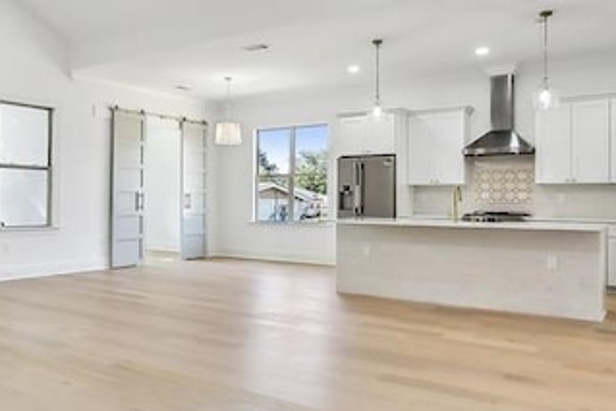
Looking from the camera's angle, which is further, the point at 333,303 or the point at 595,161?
the point at 595,161

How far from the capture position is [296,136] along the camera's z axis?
10.1 meters

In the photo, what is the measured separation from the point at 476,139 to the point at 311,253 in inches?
130

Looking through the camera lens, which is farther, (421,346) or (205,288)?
(205,288)

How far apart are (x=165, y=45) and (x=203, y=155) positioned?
3.61m

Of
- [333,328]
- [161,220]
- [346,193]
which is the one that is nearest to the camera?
[333,328]

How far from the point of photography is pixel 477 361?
385 centimetres

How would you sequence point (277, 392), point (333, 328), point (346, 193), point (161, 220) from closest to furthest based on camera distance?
point (277, 392) < point (333, 328) < point (346, 193) < point (161, 220)

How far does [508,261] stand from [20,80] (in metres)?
6.48

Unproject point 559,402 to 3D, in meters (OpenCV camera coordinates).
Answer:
(1.31, 1.05, 3.13)

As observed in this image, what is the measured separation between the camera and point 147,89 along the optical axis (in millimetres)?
9178

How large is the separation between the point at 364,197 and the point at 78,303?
474 centimetres

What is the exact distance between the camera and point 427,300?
6085 mm

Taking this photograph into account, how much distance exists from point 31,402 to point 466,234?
14.6ft

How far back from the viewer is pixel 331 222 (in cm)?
955

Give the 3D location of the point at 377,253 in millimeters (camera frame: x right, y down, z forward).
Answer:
(754, 554, 6469)

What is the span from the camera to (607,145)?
7.29m

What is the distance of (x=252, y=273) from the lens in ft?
27.1

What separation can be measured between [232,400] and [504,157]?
20.6 feet

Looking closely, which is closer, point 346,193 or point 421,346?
point 421,346

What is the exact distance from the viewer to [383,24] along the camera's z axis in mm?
6100

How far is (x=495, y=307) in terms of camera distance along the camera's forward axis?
5746 millimetres

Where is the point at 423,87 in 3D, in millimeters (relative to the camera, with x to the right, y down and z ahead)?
(1706, -1785, 8754)
